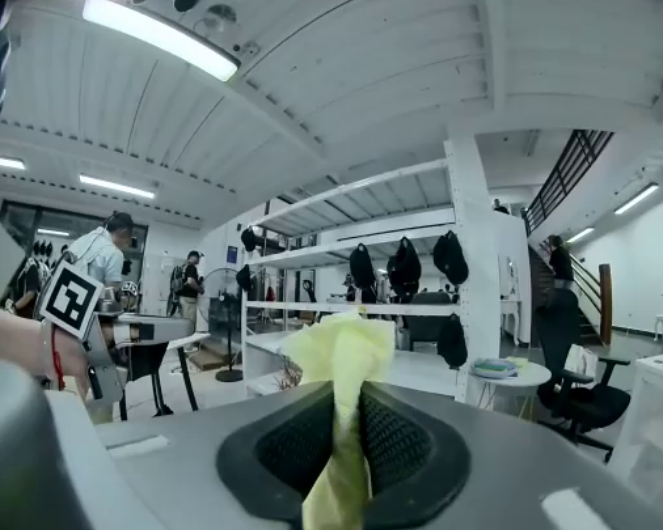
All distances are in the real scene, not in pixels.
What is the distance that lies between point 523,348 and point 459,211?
3.09 metres

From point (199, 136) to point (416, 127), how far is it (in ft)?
7.77

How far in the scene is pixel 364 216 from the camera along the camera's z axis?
6.126ft

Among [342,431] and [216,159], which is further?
[216,159]

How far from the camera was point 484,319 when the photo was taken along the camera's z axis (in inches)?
40.32

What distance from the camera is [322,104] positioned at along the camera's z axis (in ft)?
5.47

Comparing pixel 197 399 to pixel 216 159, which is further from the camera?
pixel 216 159

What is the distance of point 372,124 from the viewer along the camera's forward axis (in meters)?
1.89

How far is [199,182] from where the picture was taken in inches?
109.94

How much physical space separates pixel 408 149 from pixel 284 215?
55.93 inches

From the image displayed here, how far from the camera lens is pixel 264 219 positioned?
6.408 ft

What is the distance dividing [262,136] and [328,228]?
1.32 metres

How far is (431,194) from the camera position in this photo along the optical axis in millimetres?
1366

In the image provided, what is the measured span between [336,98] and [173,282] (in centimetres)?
393.9

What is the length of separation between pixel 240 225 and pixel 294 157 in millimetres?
3403

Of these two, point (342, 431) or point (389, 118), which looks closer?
point (342, 431)

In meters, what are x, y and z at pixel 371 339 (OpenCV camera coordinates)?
(0.022, 0.041, 0.102)

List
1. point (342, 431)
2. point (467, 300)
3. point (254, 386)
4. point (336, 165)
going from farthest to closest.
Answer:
1. point (336, 165)
2. point (254, 386)
3. point (467, 300)
4. point (342, 431)

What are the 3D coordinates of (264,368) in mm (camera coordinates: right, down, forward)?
(-898, 1329, 2324)

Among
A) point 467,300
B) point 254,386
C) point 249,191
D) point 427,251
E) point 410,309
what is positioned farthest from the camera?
point 249,191

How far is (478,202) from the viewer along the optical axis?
3.888 ft

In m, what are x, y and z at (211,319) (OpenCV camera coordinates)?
(-2.625, 1.152, 3.891)

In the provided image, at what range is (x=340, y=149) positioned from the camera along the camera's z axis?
7.149ft
